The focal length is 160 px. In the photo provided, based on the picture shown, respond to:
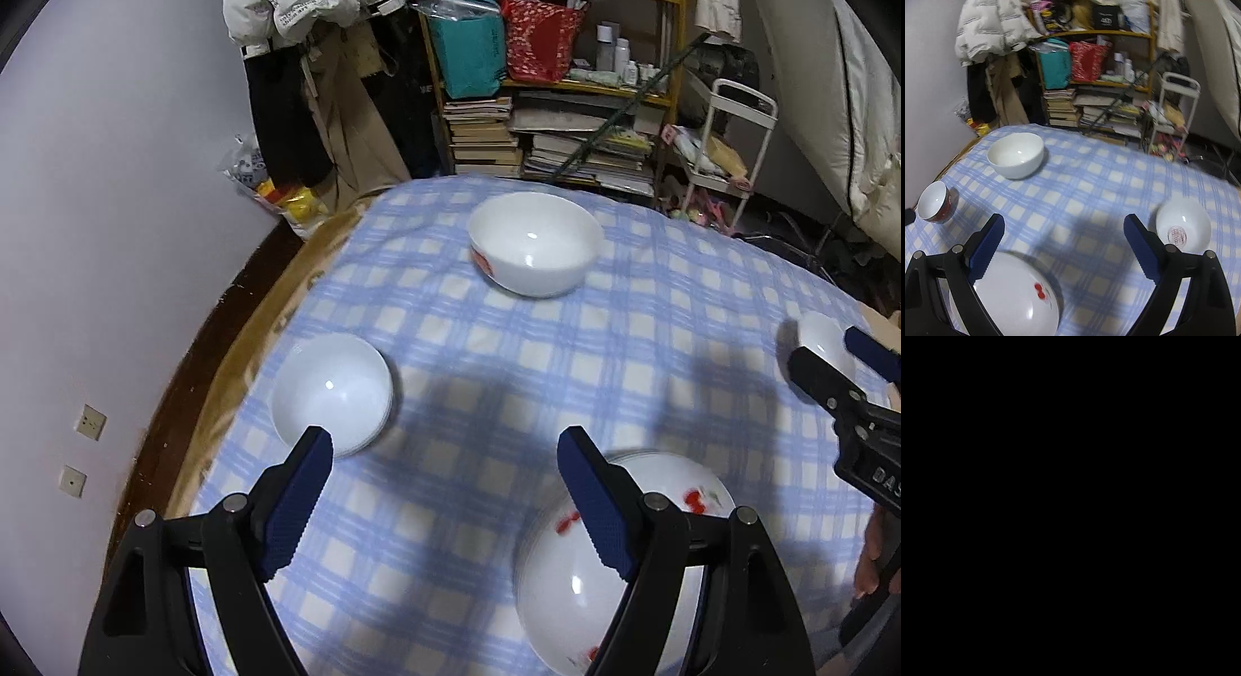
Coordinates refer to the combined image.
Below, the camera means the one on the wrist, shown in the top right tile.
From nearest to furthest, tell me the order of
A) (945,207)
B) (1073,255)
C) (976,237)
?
(976,237), (1073,255), (945,207)

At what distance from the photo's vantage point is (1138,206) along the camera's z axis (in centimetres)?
28.6

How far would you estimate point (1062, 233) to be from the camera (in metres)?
0.261

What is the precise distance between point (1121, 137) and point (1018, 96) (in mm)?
768

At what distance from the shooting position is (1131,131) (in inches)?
38.91

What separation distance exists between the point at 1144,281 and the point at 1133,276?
0.98 inches

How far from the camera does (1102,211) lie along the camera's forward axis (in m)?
0.289

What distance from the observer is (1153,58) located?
1.999ft

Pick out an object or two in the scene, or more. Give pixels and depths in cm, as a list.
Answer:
- cloth (1077, 186): 32.7 cm
- big bowl (1015, 155): 39.8 cm
- flowered bowl (1018, 292): 18.7 cm
- red-sided small bowl (936, 204): 29.7 cm
- red-stamped bowl (1182, 227): 23.5 cm

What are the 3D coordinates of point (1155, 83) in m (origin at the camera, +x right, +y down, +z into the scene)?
(0.474, -0.481, 0.732)

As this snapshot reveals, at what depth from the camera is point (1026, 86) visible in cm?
101.2

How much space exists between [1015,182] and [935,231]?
0.250 metres

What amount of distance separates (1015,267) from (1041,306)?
76 millimetres

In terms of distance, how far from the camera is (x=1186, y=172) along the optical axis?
341mm

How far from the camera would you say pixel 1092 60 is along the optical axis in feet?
2.465

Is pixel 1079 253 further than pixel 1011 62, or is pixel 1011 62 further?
pixel 1011 62

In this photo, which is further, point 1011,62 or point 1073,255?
point 1011,62

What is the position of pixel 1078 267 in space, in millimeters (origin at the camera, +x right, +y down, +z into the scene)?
(11, 158, 219)
